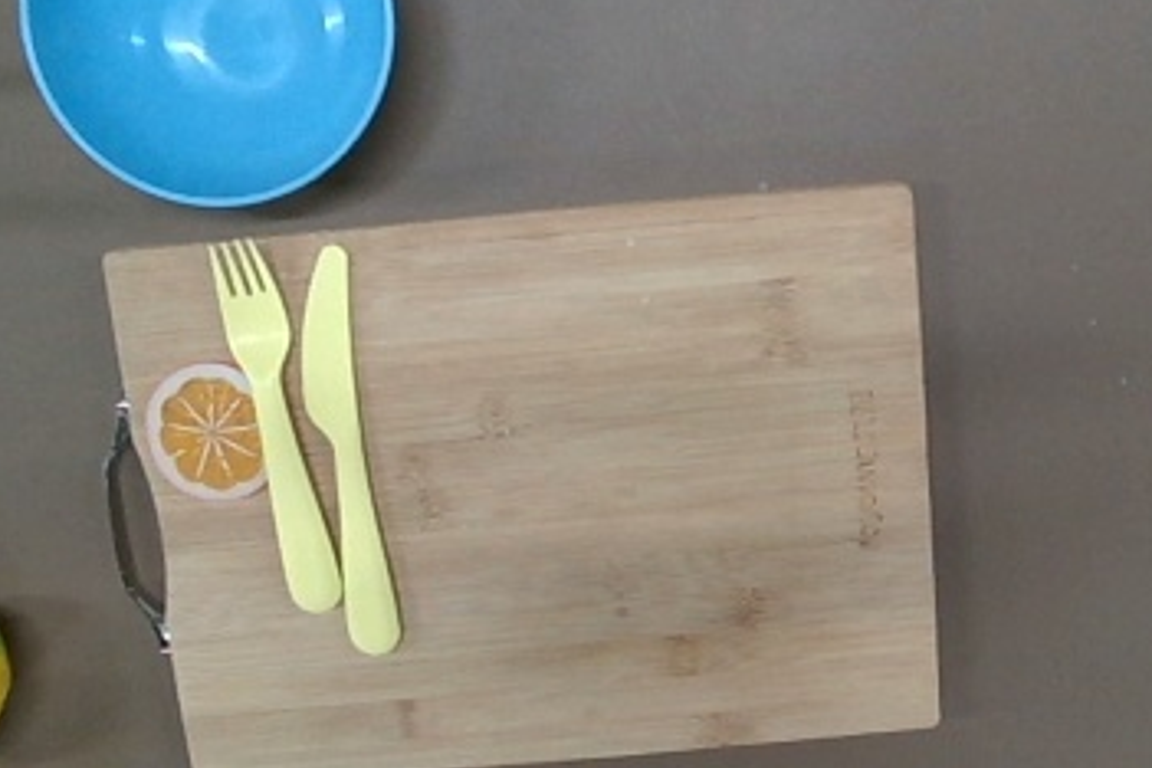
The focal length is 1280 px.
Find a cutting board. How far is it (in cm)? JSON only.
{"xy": [648, 425], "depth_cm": 53.2}
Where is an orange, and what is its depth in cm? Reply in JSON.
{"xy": [201, 415], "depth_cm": 52.4}
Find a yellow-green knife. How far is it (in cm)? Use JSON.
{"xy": [326, 316], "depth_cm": 51.8}
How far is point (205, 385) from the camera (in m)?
0.522
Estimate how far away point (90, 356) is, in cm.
53.4
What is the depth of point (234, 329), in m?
0.516
